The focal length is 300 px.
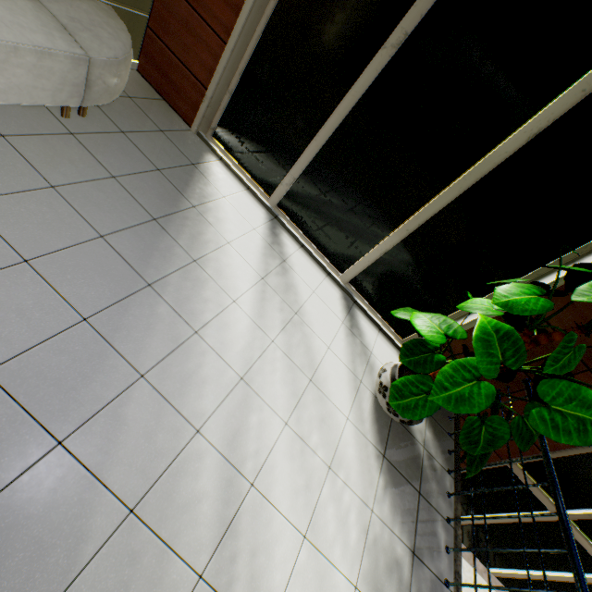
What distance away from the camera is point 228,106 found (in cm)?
358

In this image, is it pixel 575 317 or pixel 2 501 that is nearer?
pixel 2 501

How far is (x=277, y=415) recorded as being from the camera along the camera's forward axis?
2.31 metres

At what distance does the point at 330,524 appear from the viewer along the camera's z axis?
2.11 metres

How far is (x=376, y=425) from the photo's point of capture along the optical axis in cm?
293

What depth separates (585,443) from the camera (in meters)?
1.71

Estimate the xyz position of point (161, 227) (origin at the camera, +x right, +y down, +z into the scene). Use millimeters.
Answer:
(-1186, -607, 2609)

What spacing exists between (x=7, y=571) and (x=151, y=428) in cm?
72

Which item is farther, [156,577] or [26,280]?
[26,280]

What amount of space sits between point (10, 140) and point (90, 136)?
61 centimetres

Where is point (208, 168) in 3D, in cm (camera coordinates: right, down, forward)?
(-103, -150, 350)

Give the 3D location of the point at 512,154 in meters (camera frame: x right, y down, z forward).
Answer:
(1.96, -1.28, 2.68)

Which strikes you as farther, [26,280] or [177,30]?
[177,30]

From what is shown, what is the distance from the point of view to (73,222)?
7.03 ft

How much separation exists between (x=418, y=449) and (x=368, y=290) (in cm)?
189

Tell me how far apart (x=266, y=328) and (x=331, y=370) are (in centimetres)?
80

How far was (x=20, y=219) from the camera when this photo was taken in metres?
1.94

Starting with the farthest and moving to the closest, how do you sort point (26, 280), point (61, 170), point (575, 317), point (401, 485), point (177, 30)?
1. point (177, 30)
2. point (575, 317)
3. point (401, 485)
4. point (61, 170)
5. point (26, 280)

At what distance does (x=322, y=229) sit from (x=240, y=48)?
2104 millimetres

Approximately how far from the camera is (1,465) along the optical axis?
4.38 ft

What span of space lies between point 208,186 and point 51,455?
9.05ft

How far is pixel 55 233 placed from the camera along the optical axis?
2.02 m

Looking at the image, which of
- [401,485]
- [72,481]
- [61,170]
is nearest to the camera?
[72,481]
